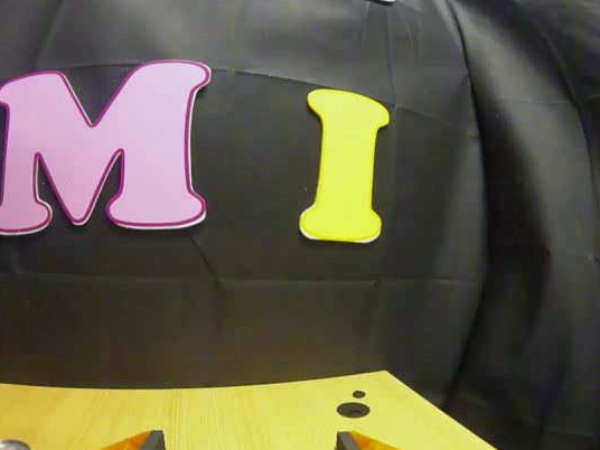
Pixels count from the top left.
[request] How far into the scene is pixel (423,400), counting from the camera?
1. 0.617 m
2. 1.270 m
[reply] 1
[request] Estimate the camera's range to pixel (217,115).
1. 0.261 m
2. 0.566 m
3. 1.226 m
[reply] 2
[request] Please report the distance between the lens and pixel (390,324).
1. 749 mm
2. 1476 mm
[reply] 1
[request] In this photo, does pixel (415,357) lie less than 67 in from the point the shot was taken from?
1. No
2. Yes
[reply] 2
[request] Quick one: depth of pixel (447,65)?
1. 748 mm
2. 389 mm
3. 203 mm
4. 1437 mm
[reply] 1
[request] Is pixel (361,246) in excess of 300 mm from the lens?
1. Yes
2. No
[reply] 1
